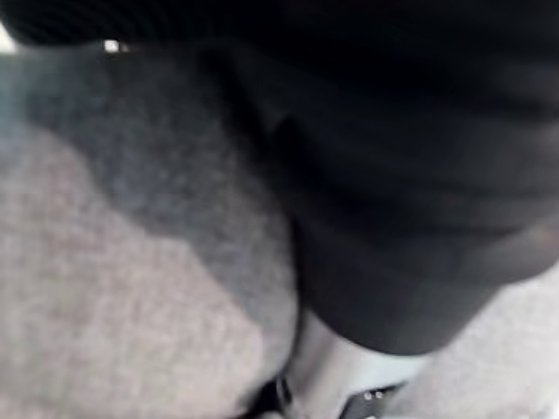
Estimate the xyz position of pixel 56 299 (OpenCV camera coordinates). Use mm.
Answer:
(-34, 14, 66)

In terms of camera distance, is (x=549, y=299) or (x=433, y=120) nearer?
(x=433, y=120)

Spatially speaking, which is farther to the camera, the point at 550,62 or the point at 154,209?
the point at 154,209

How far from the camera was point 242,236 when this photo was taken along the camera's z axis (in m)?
0.07

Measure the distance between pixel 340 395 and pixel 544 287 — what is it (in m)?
0.04

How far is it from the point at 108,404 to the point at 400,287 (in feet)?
0.16

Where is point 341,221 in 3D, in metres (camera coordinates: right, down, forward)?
(0.008, 0.002, 0.063)

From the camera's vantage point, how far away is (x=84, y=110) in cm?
7.0

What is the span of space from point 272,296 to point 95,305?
0.03 m

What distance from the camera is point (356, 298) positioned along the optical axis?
0.226 ft

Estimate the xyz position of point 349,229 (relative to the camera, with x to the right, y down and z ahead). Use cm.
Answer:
(0.9, 0.3, 6.2)

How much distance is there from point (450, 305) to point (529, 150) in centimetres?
2.5

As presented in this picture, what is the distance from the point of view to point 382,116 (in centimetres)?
5.3

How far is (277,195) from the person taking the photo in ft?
0.23

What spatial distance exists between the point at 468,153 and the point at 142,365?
0.06m

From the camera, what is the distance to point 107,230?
6.9cm

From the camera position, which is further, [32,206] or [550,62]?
[32,206]

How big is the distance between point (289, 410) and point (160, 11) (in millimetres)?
73

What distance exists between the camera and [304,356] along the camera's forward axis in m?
0.08

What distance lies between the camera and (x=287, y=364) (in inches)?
3.18

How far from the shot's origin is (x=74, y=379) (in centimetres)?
6.7
